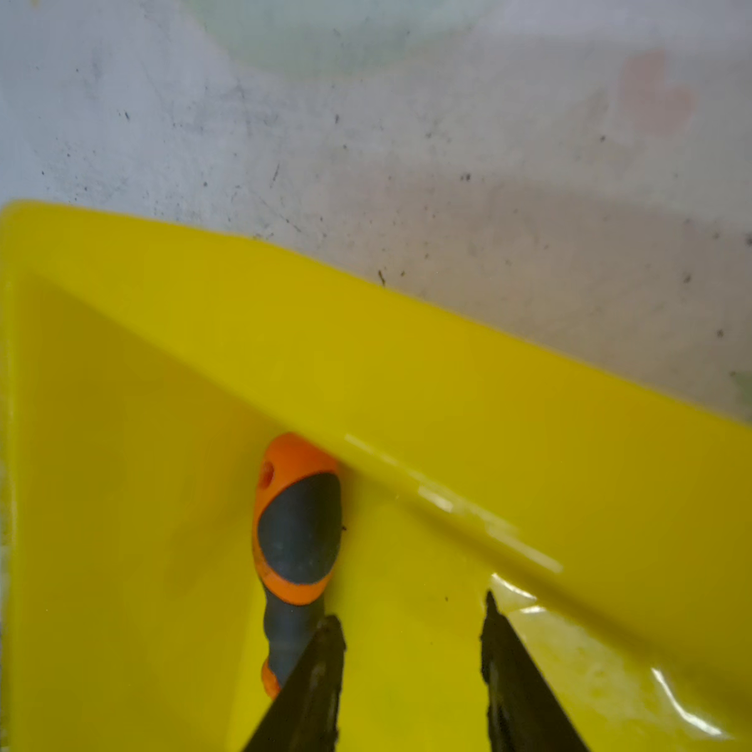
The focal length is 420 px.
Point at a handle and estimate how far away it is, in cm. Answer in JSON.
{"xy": [296, 510], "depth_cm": 11.3}
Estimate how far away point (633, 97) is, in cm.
8.7
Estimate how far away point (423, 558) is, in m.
0.123
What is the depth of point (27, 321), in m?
0.068
